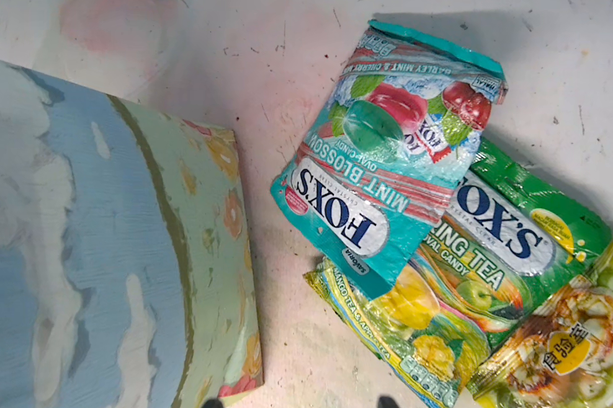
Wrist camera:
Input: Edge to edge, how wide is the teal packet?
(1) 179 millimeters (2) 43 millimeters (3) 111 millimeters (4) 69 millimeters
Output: 3
